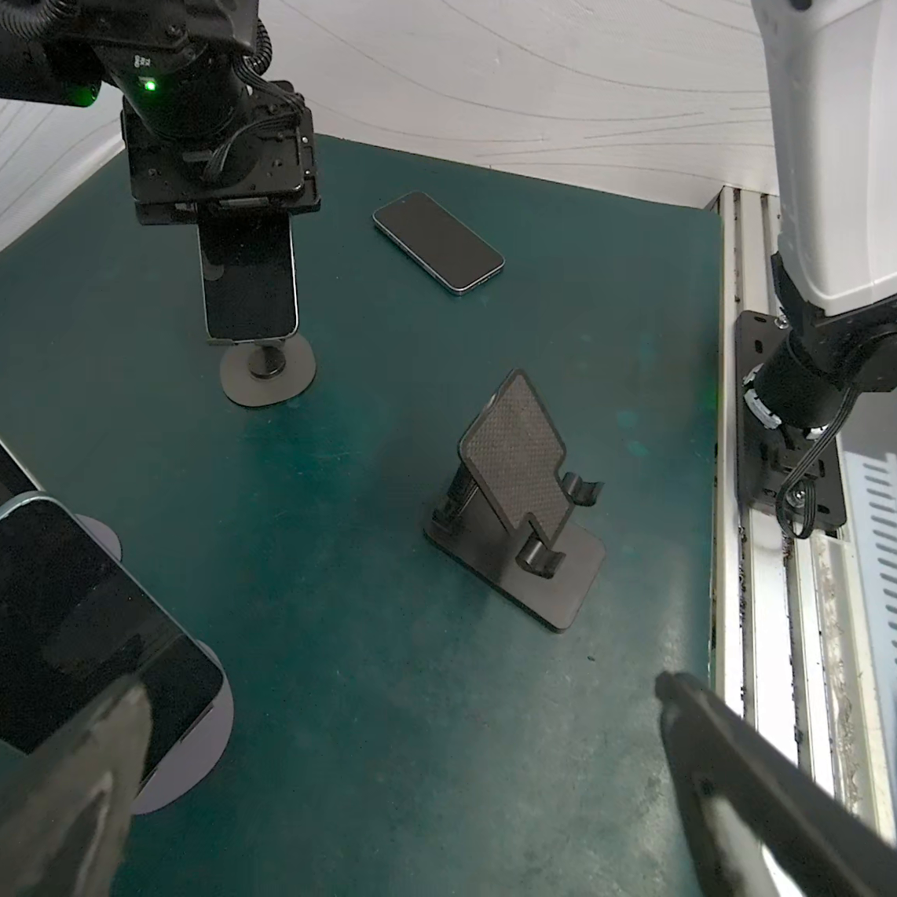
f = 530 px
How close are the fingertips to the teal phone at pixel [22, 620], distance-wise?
approx. 185 millimeters

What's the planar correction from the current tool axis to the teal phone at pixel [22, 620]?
147 millimeters left / 72 millimeters down

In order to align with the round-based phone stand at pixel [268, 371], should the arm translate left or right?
left

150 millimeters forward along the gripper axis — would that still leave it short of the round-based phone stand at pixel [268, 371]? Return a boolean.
true

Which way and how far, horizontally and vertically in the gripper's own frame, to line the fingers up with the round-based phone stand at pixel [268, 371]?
117 millimeters left / 92 millimeters down

